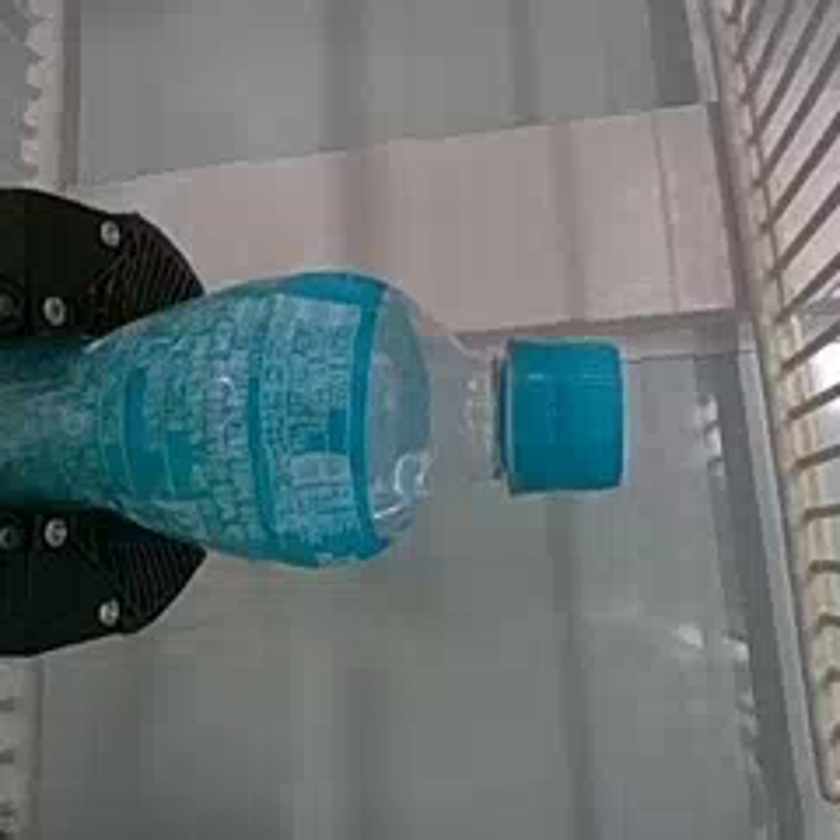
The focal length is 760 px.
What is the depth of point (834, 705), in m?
0.243
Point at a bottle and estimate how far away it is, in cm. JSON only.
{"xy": [267, 418], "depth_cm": 12.8}
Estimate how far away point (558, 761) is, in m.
0.277
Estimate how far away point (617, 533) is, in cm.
28.6
